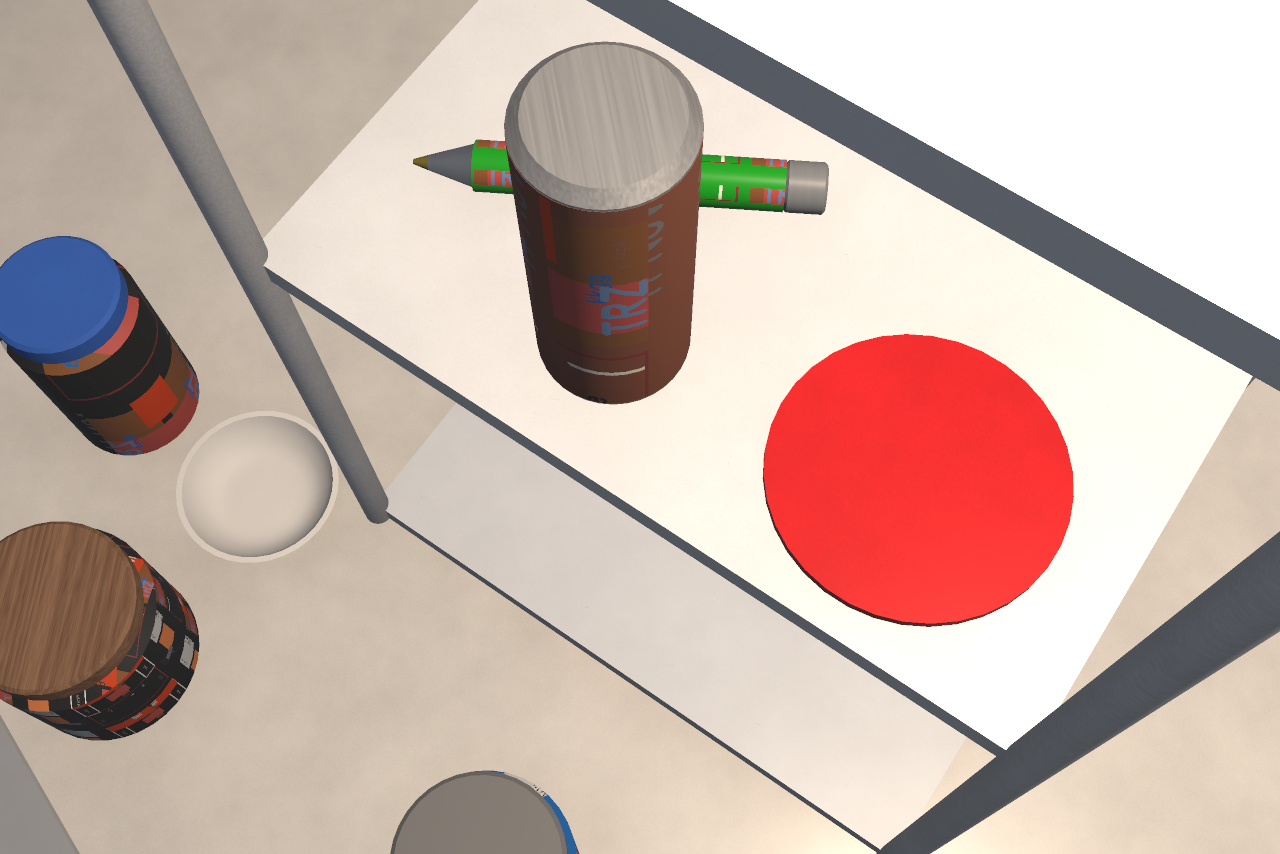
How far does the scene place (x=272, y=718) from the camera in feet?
2.40

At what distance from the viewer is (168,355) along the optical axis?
0.74 metres

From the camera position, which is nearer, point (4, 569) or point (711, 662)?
point (4, 569)

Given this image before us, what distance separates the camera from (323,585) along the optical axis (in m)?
0.76

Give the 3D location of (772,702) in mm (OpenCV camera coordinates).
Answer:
(66, 136, 722)

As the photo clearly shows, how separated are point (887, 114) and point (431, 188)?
0.33 meters

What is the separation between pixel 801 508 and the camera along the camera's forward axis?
18.84 inches

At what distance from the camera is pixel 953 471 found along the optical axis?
483mm

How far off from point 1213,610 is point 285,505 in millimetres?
572

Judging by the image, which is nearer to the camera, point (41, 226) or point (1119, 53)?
point (1119, 53)

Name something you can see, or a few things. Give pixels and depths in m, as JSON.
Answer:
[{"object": "can", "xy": [608, 215], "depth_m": 0.379}, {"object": "bowl", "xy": [257, 486], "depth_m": 0.776}]

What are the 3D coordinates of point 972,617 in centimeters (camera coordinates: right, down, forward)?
(10.6, 6.1, 46.4)

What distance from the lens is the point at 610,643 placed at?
734mm

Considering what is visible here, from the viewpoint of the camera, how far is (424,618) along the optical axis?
0.75m

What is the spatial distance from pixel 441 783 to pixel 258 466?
9.37 inches

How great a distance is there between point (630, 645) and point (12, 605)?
29.0 cm

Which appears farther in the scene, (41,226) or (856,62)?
(41,226)

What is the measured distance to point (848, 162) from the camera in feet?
1.75
